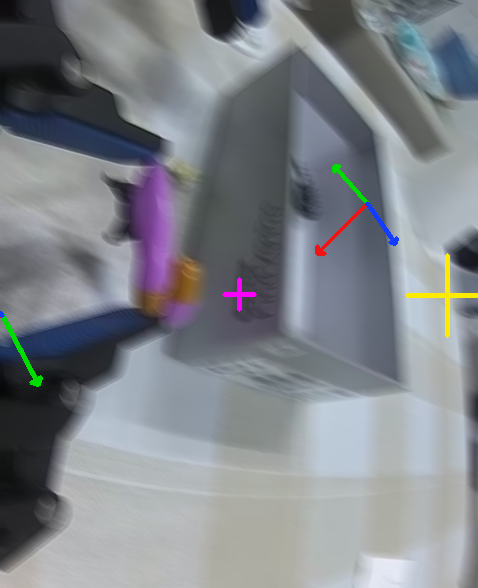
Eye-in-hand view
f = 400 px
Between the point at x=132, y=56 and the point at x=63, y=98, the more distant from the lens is the point at x=132, y=56.
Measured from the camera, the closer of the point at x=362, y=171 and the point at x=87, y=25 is the point at x=87, y=25.
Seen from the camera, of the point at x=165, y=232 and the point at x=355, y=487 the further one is the point at x=355, y=487.
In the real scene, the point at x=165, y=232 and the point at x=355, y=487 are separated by 22.9 centimeters, point to point.
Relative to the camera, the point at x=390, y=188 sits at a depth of 44.1 centimeters.
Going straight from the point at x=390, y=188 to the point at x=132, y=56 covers 34.7 centimeters.
